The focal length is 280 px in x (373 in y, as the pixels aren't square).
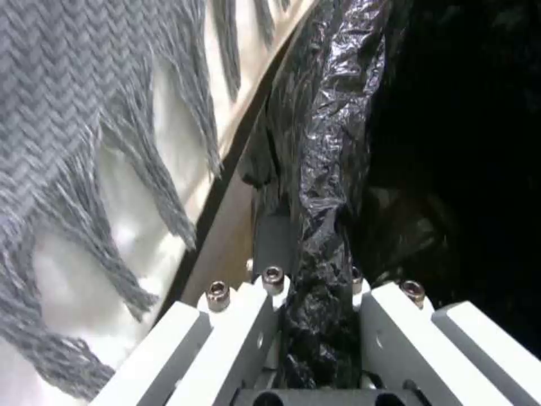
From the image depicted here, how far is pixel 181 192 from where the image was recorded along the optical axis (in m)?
0.245

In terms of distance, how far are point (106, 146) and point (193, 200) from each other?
9.5cm

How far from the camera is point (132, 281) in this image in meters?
0.191

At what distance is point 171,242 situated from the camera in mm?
243

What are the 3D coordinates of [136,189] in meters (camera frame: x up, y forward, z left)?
(0.009, 0.200, 0.098)

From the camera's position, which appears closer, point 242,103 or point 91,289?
point 91,289

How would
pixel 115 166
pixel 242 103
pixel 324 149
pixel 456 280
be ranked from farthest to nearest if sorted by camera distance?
pixel 242 103 > pixel 456 280 > pixel 115 166 > pixel 324 149

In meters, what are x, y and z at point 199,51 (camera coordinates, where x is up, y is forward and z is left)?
(0.094, 0.223, 0.059)

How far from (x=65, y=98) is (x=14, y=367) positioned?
0.114 m

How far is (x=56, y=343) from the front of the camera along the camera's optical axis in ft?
0.469

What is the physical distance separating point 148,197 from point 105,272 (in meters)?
0.050

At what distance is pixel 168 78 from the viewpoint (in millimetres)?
208

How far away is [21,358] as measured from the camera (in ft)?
0.494

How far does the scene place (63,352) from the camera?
14.6cm

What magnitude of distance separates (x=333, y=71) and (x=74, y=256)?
0.546ft

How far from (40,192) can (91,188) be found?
0.98 inches

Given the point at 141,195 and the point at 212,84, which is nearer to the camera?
the point at 141,195

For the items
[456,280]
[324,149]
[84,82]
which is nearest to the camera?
[324,149]

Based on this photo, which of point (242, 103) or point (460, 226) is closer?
point (460, 226)

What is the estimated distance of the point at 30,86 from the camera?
0.138 m

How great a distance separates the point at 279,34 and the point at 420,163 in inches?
7.59

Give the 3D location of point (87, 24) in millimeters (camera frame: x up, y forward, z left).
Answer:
(77, 155, 105)

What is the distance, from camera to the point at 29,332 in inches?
5.22
